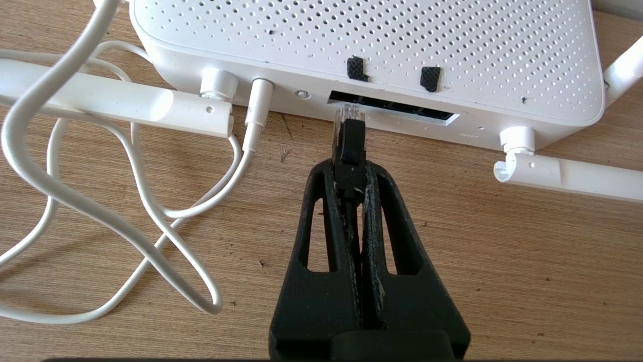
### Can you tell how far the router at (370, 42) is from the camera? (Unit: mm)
About 136 mm.

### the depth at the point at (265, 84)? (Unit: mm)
About 136 mm.

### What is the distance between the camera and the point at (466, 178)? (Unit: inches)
About 6.7 in.

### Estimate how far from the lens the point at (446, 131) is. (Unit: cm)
About 16.2 cm.

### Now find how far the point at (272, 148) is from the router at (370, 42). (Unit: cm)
About 6.3 cm.

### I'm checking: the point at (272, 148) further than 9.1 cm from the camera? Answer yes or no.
Yes.

